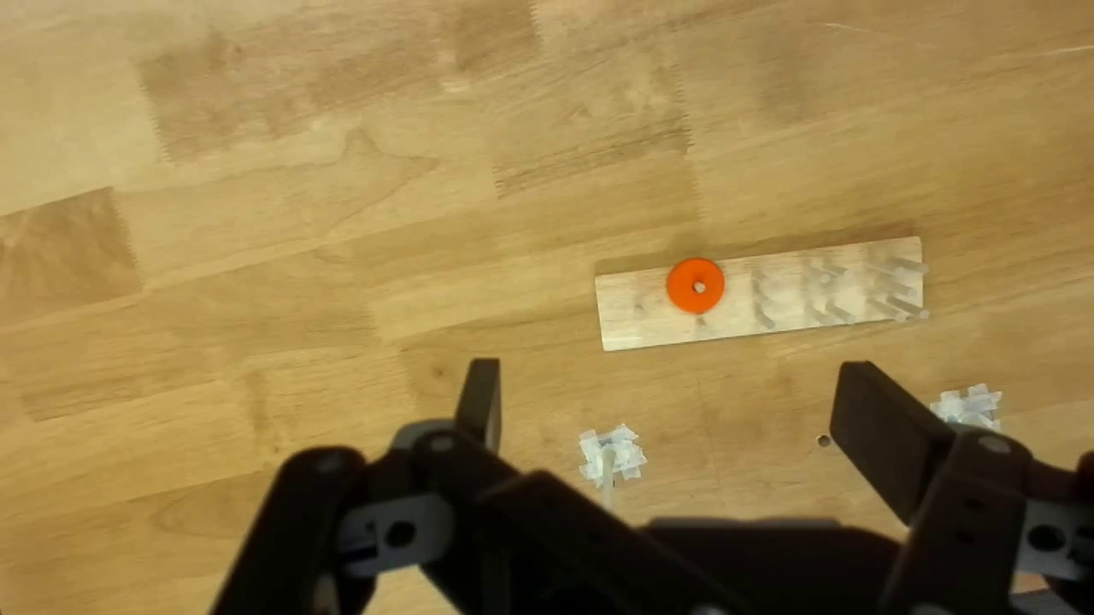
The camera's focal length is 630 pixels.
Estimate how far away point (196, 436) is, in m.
0.485
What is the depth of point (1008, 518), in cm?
8.8
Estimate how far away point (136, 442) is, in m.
0.488
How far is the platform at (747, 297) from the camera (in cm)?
41.5
